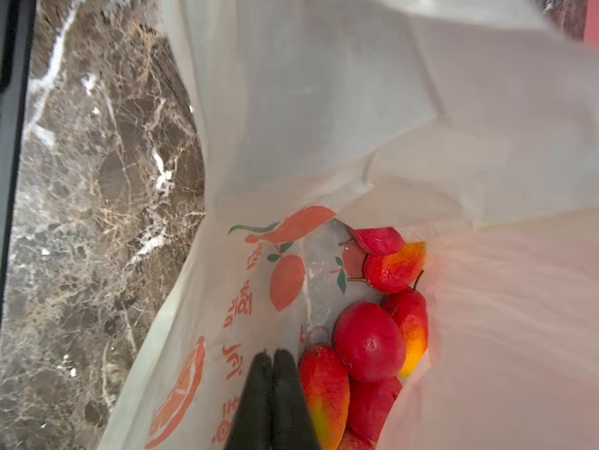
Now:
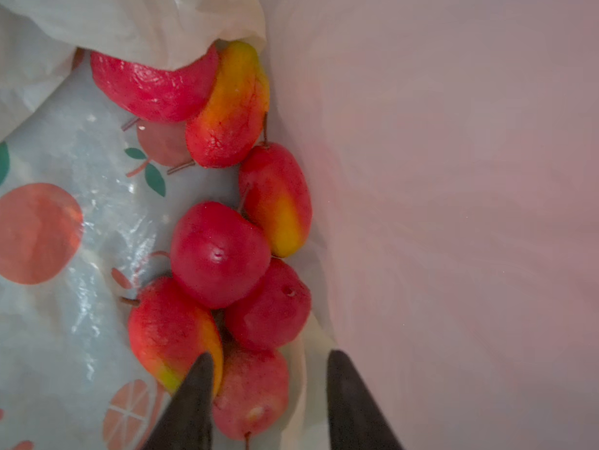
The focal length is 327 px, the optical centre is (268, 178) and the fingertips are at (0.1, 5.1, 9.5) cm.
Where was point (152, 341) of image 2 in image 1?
[320, 382]
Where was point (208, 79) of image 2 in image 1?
[400, 243]
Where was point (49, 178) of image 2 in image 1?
[302, 256]
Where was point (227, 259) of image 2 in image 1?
[375, 353]
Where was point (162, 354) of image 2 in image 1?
[324, 395]
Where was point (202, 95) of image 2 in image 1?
[393, 248]
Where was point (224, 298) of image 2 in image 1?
[364, 376]
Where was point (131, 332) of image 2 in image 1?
[304, 366]
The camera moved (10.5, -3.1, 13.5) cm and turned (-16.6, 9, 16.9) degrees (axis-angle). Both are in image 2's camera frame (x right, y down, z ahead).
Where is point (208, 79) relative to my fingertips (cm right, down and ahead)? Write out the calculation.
Match in image 1: (400, 243)
Lens distortion: small
Corrected for the turn = (400, 243) rotated by (16.6, -9, -16.9) degrees = (343, 116)
Disparity in x = 343 - 208 = 135 px
Pixels from centre = 343 - 268 = 75 px
Depth = (focal length * move right - pixels from centre * move ahead) / disparity = (327 * 10.5 - 75 * 13.5) / 135 = (3433.5 - 1012.5) / 135 = 2421 / 135 = 17.9 cm
Right of the camera: about -3.3 cm
Down from the camera: about -5.1 cm
From the fingertips = (right, down, depth) - fingertips = (-3.3, -5.1, 17.9) - (0.1, 5.1, 9.5) = (-3.4, -10.2, 8.4) cm
Between the fingers? no
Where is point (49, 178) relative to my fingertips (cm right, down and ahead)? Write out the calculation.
Match in image 1: (302, 256)
Lens distortion: small
Corrected for the turn = (302, 256) rotated by (16.6, -9, -16.9) degrees = (258, 155)
Disparity in x = 258 - 49 = 209 px
Pixels from centre = 258 - 268 = -10 px
Depth = (focal length * move right - pixels from centre * move ahead) / disparity = (327 * 10.5 - (-10) * 13.5) / 209 = (3433.5 - (-135)) / 209 = 3568.5 / 209 = 17.1 cm
Right of the camera = (x - centre x) * depth / focal length = (49 - 268) * 17.1 / 327 = -11.5 cm
Down from the camera = (y - centre y) * depth / focal length = (178 - 178) * 17.1 / 327 = 0.0 cm
From the fingertips = (right, down, depth) - fingertips = (-11.5, 0.0, 17.1) - (0.1, 5.1, 9.5) = (-11.6, -5.1, 7.6) cm
Between the fingers? no
